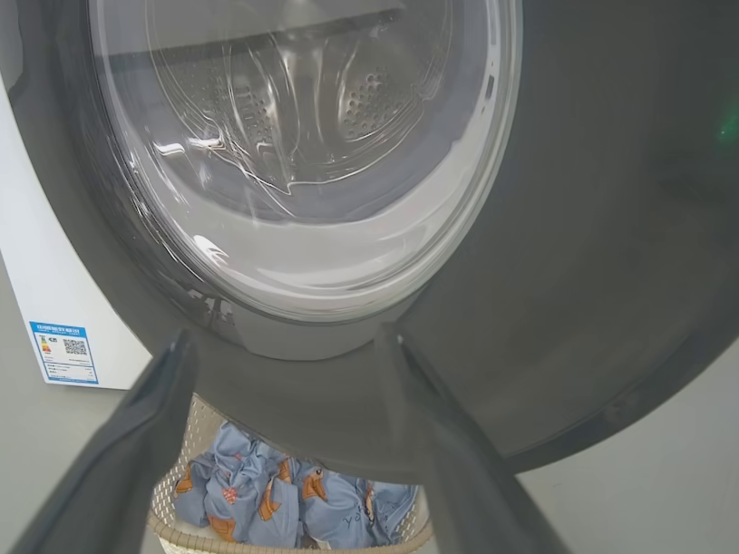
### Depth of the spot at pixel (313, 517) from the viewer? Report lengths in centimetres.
Close to 46.8 centimetres.

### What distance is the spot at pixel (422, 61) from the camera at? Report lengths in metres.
Roughly 0.403 metres.

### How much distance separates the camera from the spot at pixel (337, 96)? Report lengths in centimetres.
About 41.7 centimetres from the camera.

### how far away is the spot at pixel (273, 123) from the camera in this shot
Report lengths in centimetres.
Maybe 41.6 centimetres.

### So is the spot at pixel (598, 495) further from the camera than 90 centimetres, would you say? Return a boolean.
false

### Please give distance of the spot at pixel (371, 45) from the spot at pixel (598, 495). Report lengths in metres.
Estimated: 0.640 metres.

